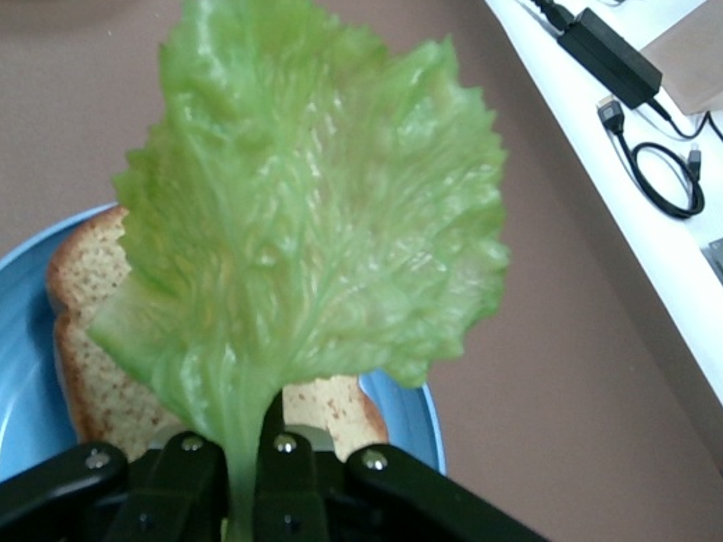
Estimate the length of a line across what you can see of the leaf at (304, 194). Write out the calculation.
Physical size ~ 10.9 cm
Opposite edges: (116, 361), (456, 61)
Size in the image = sqrt((456 - 116)**2 + (361 - 61)**2) = 453 px
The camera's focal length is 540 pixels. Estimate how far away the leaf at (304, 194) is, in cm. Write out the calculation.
Depth = focal length * physical size / size in the image = 540 * 10.9 / 453 = 13.0 cm
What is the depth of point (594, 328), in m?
0.35
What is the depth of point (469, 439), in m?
0.27
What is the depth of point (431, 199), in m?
0.12
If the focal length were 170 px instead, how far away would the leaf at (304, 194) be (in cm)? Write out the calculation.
Depth = focal length * physical size / size in the image = 170 * 10.9 / 453 = 4.1 cm
